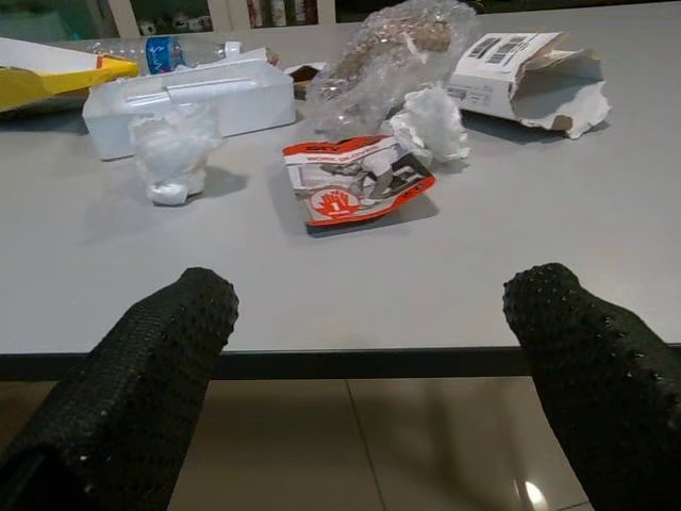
Operator: How far into the scene is the surface at [177, 319], counting from the camera? Use a full sentence.
Robot: The distance between the camera and the surface at [177, 319] comes out to 3.0 inches.
Operator: Tell me the distance from the viewpoint to the surface at [223, 242]. Use a full sentence.
Robot: From the lens, the surface at [223, 242] is about 8.6 inches away.
Operator: distance camera the surface at [155, 297]
Use a full sentence.
Robot: The camera sees the surface at [155, 297] at a depth of 3.2 inches.
Operator: how far the surface at [223, 242] from the surface at [400, 104]
Use a full sentence.
Robot: The distance separating the surface at [223, 242] and the surface at [400, 104] is roughly 6.3 inches.
